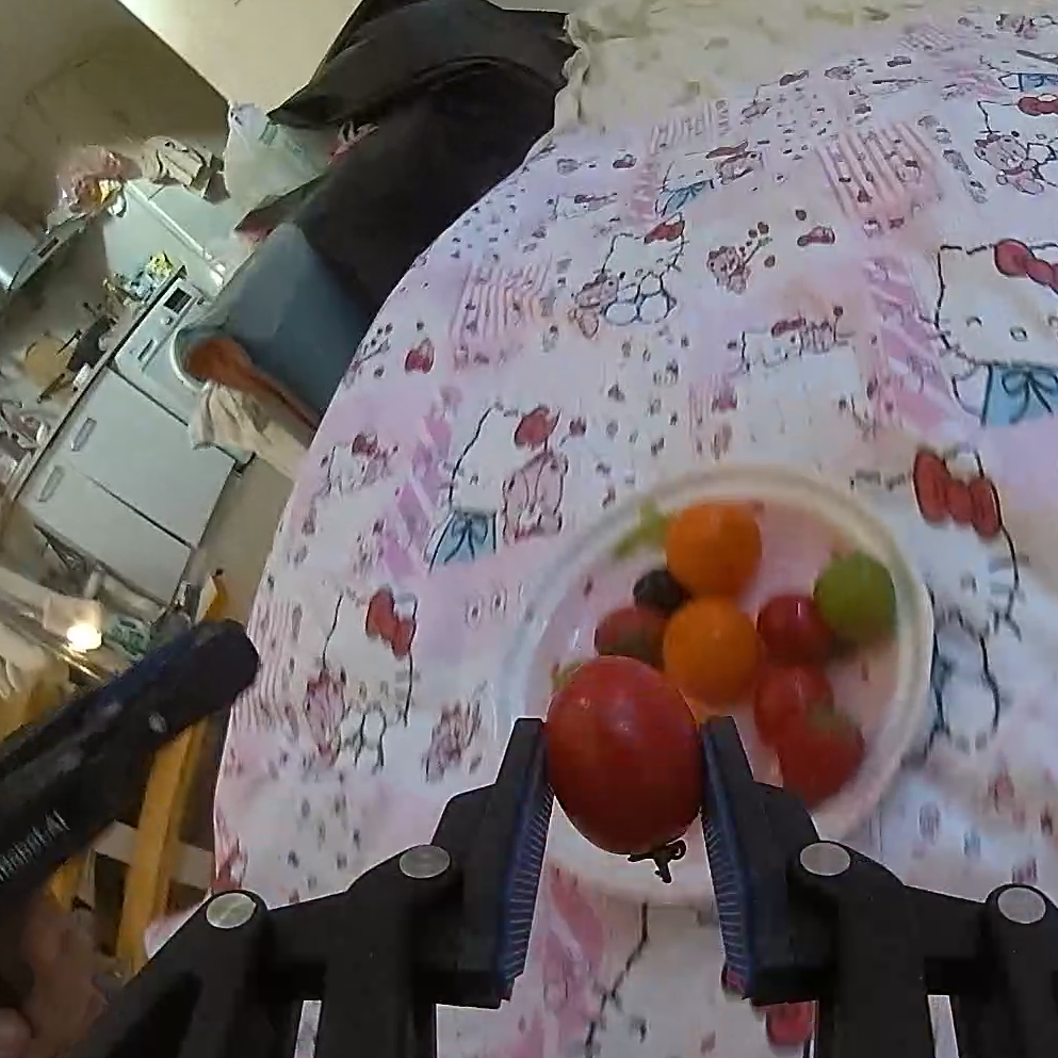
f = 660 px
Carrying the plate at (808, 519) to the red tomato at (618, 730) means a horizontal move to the left in the frame.
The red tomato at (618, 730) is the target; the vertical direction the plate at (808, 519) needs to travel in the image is down.
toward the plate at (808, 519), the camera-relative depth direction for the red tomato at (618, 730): farther
